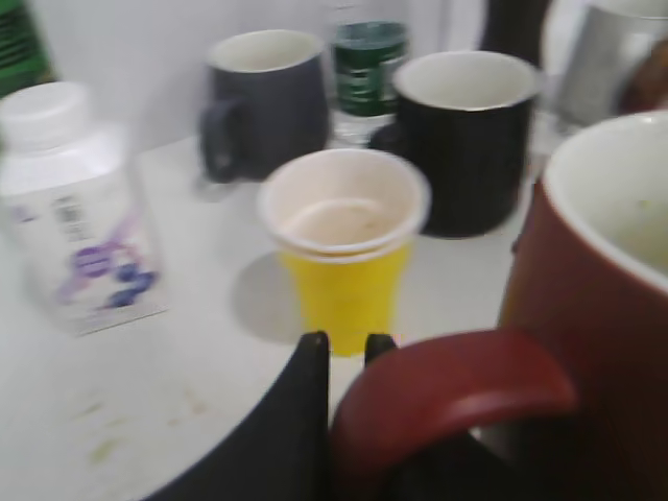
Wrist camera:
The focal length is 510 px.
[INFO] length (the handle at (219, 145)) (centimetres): 5.7
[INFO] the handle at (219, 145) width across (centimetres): 2.7
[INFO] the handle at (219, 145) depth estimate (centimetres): 34.8
